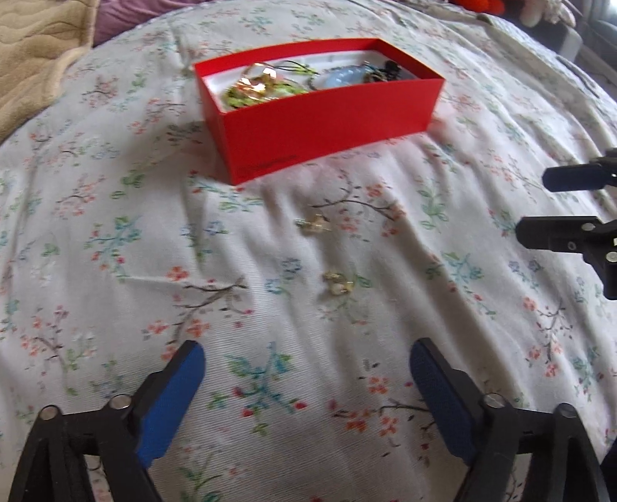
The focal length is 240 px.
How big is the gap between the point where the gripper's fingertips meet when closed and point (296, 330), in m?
0.007

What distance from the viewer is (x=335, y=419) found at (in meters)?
0.113

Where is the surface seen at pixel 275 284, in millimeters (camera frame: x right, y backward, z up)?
(-17, -146, -13)

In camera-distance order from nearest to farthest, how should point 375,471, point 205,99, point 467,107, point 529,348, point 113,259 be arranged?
point 375,471 → point 529,348 → point 113,259 → point 205,99 → point 467,107

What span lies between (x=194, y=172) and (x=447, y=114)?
24.0 centimetres

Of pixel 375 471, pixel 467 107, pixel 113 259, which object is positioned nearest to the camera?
pixel 375 471

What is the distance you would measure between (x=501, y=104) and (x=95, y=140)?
468 millimetres

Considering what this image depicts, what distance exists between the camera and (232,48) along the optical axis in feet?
0.891

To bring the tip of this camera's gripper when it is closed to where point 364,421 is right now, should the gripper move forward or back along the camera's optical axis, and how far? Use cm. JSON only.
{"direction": "back", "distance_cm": 1.9}

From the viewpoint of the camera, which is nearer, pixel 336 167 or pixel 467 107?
pixel 336 167

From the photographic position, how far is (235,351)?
126mm

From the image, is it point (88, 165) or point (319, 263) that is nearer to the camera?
point (319, 263)

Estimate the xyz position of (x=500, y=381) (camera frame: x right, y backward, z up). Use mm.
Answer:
(102, -116, -65)

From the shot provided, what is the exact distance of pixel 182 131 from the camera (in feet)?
0.665

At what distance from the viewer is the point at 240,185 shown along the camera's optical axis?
18.0 centimetres

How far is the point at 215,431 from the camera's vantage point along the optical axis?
0.105 m

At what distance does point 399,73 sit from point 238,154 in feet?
0.531

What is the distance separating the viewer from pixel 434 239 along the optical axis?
164mm

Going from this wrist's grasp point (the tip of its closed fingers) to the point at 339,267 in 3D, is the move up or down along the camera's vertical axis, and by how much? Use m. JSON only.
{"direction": "up", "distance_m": 0.031}

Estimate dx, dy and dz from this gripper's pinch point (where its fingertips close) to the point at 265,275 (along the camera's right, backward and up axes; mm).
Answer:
(-23, -17, 26)

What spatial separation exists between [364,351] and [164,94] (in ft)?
0.977

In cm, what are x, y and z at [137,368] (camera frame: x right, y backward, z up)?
(-8.7, -11.7, -5.5)

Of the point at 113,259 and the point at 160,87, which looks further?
the point at 160,87

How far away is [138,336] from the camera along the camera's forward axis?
125mm

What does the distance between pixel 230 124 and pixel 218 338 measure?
114 millimetres

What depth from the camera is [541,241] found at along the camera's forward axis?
0.118 metres

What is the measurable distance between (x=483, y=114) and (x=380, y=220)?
0.215m
